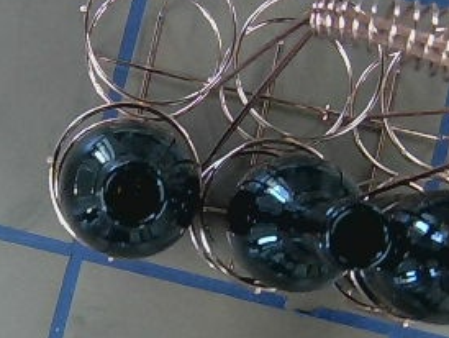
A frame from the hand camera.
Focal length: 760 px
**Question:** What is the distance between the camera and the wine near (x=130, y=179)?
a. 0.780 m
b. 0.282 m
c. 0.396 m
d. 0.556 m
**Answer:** b.

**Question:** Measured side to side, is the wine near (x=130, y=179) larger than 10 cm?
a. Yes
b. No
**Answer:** b.

